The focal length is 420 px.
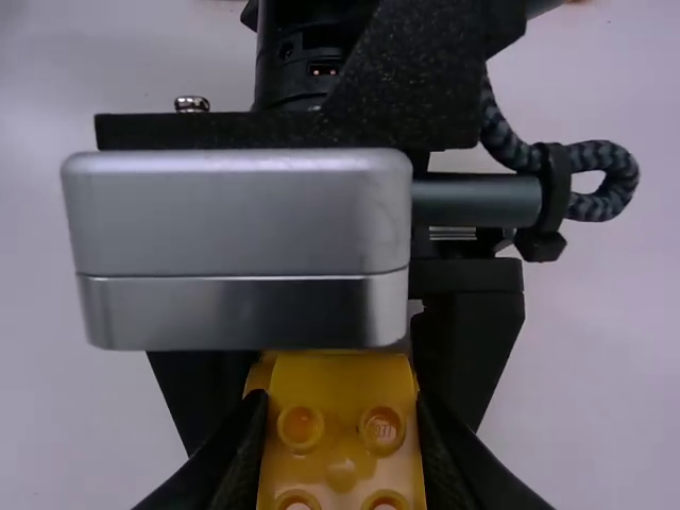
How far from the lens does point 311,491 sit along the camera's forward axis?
3.26 inches

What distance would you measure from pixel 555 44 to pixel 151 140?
0.38 metres

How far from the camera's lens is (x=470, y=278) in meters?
0.11

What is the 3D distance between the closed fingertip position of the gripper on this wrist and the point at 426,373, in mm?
37

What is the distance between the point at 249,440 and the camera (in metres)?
0.07

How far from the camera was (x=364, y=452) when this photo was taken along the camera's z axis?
8.7 cm

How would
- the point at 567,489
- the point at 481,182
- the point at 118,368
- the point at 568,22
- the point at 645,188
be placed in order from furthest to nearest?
1. the point at 568,22
2. the point at 645,188
3. the point at 118,368
4. the point at 567,489
5. the point at 481,182

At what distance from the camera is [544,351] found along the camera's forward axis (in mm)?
176

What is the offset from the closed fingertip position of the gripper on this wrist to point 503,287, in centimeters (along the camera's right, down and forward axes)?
(4.1, -2.8, 1.1)

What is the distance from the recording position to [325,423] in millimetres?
90

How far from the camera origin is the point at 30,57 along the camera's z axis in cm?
29.7

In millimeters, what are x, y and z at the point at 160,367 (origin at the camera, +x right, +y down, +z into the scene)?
(-48, 29, 111)

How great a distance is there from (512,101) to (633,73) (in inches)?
4.38

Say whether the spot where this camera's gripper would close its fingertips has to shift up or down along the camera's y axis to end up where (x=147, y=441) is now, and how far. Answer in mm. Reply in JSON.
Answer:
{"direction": "down", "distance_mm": 31}

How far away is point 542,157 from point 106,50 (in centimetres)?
33.8

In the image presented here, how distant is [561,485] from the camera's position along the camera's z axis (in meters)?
0.15

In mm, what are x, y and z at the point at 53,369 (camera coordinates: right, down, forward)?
(-115, 44, 166)

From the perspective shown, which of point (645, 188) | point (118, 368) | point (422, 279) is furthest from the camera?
point (645, 188)

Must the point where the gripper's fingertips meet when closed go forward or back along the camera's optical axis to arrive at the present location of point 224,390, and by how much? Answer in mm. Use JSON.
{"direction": "forward", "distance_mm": 21}

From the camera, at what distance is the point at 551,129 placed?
0.877ft

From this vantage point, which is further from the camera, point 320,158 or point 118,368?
point 118,368

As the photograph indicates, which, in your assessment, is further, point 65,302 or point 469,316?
point 65,302

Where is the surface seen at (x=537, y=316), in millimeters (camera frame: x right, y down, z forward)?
(88, 25, 186)

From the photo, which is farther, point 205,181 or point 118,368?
point 118,368

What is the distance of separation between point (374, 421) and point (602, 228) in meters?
0.19

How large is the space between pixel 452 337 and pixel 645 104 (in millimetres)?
286

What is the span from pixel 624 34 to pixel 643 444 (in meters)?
0.35
